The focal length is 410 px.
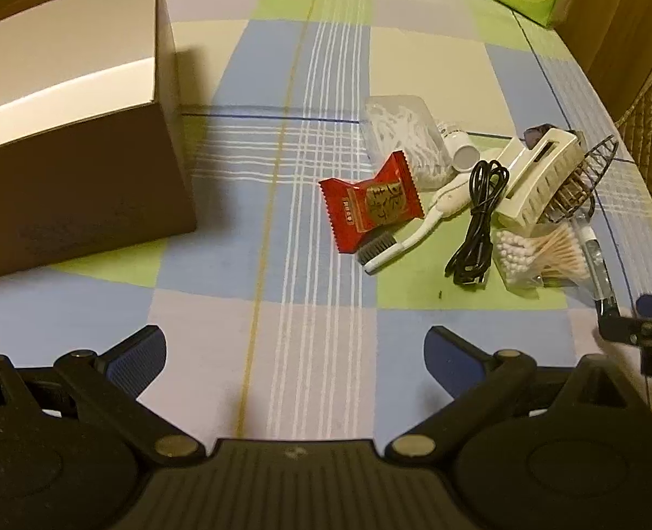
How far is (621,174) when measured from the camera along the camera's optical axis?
34.9 centimetres

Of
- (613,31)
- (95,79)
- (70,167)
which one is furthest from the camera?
(613,31)

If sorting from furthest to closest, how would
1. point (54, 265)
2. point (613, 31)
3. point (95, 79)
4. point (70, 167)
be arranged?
point (613, 31)
point (95, 79)
point (54, 265)
point (70, 167)

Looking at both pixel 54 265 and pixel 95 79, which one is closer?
pixel 54 265

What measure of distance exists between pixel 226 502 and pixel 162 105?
7.78 inches

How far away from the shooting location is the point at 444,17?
461 millimetres

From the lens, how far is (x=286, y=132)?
33.7cm

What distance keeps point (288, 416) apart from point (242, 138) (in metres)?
0.23

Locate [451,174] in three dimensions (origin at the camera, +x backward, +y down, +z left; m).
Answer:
(-0.306, -0.070, -0.101)

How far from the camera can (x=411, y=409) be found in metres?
0.23

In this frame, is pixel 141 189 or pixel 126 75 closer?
pixel 141 189

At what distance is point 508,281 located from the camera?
27.1 centimetres

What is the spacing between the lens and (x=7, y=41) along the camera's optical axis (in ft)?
0.97

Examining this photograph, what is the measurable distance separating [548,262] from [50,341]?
35.3 centimetres

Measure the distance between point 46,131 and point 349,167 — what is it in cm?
22.7

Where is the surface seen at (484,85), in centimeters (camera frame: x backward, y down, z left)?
(-39.3, -19.4, -17.9)

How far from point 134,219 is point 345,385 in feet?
0.58

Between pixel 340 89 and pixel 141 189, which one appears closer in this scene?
pixel 141 189

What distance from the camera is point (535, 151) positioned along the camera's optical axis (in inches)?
10.17

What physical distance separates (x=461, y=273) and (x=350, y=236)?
0.08 meters

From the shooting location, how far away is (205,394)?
0.757 ft

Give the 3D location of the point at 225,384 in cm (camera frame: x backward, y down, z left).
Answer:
(-23.5, 7.3, 6.0)

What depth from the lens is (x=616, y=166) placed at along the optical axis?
354mm
